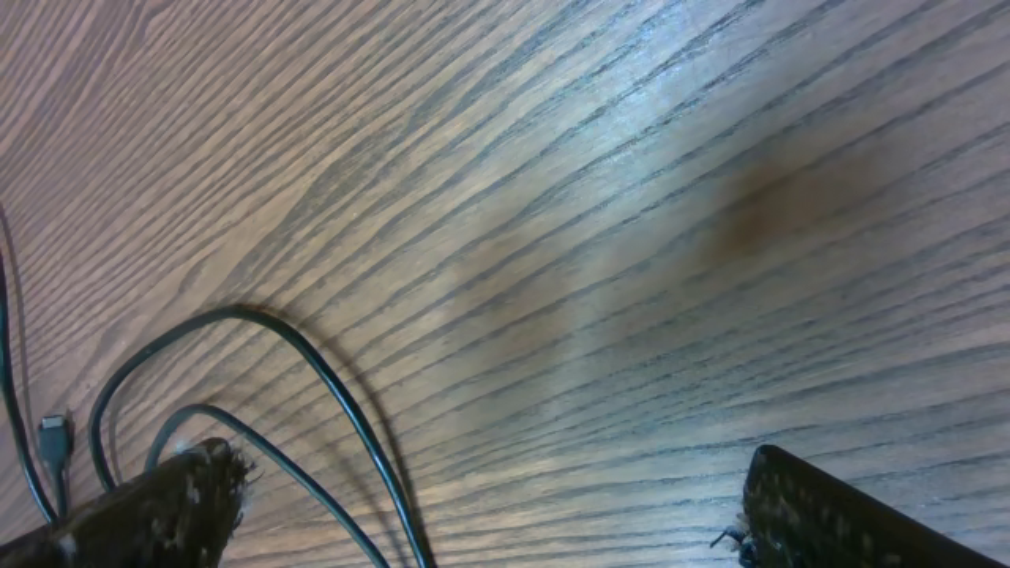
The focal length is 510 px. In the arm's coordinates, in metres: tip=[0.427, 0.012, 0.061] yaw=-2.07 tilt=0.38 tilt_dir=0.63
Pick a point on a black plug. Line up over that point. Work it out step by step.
Black plug: at (54, 431)
Going straight down, the gripper lands at: (577, 341)
Gap right in the image: about -0.284 m
Gap up in the image: about -0.095 m
Image right, in the arm's axes = (cos(yaw), sin(yaw)) = (cos(-2.07), sin(-2.07)) = (-0.479, -0.878)
Image up, in the arm's axes = (-sin(yaw), cos(yaw)) = (0.878, -0.479)
Move = gap right * image right + gap up * image up = -0.284 * (-0.479, -0.878) + (-0.095) * (0.878, -0.479) = (0.053, 0.295) m
Goal = tip + move = (0.427, 0.012) + (0.053, 0.295) = (0.480, 0.307) m
Distance to move = sqrt(0.053^2 + 0.295^2) = 0.300 m
Lined up before moving (within 0.02 m)? 0.300 >= 0.02, so no
